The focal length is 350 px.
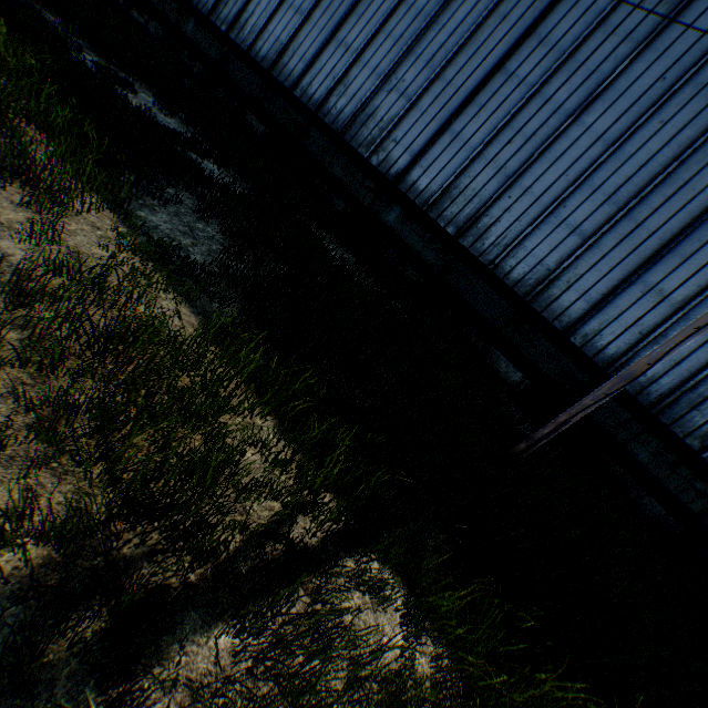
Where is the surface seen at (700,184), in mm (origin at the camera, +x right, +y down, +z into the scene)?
(8991, -4394, 9207)

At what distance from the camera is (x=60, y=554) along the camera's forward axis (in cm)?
208

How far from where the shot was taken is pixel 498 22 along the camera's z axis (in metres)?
11.0

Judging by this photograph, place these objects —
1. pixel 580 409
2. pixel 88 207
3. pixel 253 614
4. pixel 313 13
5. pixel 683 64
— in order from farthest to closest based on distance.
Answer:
pixel 313 13, pixel 683 64, pixel 580 409, pixel 88 207, pixel 253 614

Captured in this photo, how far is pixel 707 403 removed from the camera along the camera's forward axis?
9.07 meters

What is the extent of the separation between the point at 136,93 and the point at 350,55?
7644mm

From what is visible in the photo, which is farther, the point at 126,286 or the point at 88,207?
the point at 88,207

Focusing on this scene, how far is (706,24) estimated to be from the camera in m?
9.24

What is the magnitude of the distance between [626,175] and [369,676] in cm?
1260

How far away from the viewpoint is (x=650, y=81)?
9615mm

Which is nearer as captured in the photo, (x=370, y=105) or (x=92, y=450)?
(x=92, y=450)

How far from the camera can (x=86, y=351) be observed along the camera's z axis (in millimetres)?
3115

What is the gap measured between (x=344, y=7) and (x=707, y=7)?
10743 millimetres

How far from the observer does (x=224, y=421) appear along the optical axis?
3.36 metres

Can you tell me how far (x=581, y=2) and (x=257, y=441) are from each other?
1490 centimetres

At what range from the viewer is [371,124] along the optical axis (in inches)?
483

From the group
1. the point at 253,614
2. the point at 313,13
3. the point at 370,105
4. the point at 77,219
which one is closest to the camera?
the point at 253,614

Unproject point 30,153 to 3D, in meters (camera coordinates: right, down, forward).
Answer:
(-3.91, -2.42, 4.27)

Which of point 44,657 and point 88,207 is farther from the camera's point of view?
point 88,207

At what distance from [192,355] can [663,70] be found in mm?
13868

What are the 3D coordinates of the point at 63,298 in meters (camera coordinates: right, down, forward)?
(-2.46, -0.47, 3.00)

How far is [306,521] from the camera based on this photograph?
327 cm

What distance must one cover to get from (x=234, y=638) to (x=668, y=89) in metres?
14.7
